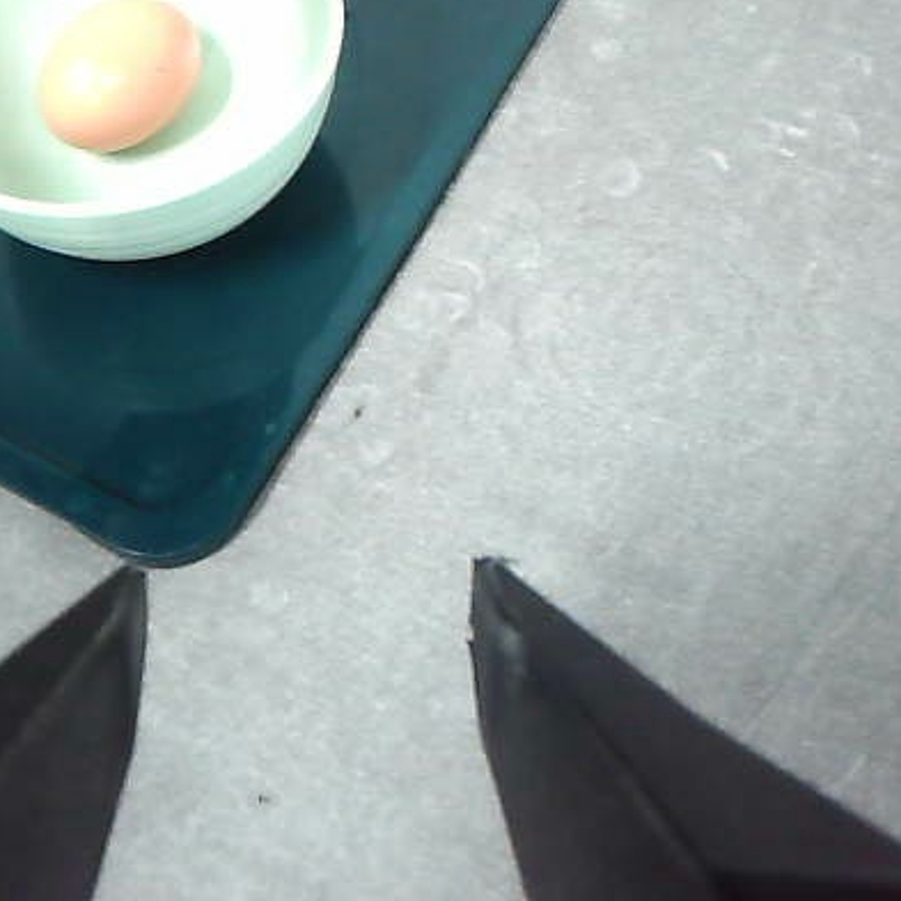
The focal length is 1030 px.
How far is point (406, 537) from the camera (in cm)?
28.3
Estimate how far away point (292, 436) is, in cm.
29.7
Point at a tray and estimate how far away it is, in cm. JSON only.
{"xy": [134, 395], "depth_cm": 30.8}
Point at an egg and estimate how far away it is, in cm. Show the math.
Pixel: (118, 74)
Edges: (82, 146), (155, 1)
Span in the image = sqrt((155 - 82)**2 + (146 - 1)**2) = 162 px
Actual span ~ 5.1 cm
Distance = focal length * actual span / span in the image = 1030 * 5.1 / 162 = 32.4 cm
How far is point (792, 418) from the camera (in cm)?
28.9
